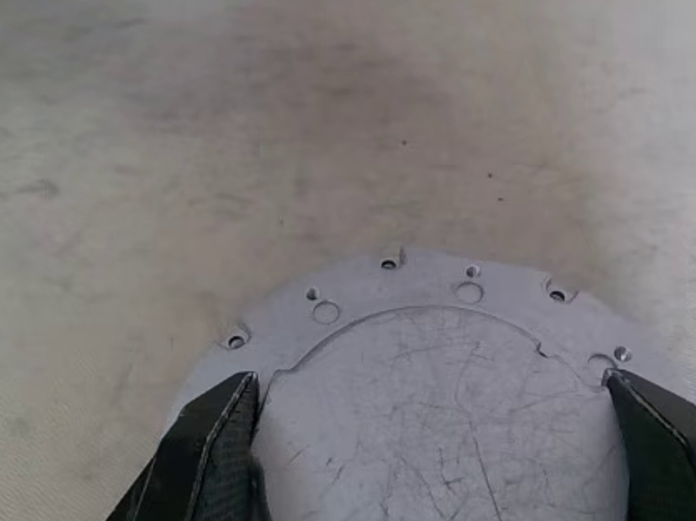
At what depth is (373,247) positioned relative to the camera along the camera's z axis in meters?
0.147

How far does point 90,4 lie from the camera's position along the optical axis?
0.213 meters

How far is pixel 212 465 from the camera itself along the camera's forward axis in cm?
7.9

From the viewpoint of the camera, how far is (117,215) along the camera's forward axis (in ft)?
0.512

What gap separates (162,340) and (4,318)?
3.5 centimetres

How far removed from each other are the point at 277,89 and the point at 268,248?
0.184 ft

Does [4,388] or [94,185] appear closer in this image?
[4,388]

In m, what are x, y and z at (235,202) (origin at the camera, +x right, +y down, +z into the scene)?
(-0.026, -0.014, 0.157)

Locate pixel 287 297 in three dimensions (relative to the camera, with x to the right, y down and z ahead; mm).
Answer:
(-11, 6, 116)

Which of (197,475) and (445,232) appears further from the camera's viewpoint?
(445,232)

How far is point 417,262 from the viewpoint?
4.69 inches

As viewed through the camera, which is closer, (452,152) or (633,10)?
(452,152)

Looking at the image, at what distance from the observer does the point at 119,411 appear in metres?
0.125

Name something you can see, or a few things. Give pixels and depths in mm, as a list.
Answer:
- motor housing [437,465]: 93 mm

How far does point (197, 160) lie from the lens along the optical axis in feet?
0.546

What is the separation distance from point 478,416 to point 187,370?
61 mm

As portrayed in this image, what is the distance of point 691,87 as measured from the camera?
0.175 m

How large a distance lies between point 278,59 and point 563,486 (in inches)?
5.65
